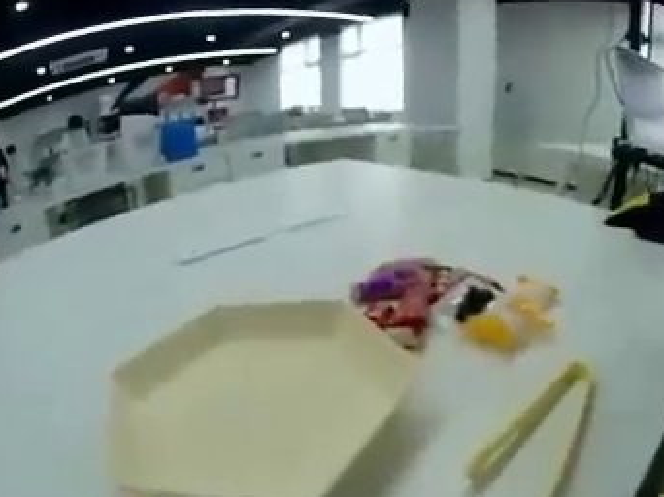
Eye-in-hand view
| pixel (296, 96) distance from lens (metres) | 6.3 |
| pixel (247, 84) distance from lens (metres) | 6.7 |
| pixel (111, 179) distance from lens (metres) | 2.2 |
| pixel (189, 169) distance from lens (metres) | 2.4 |
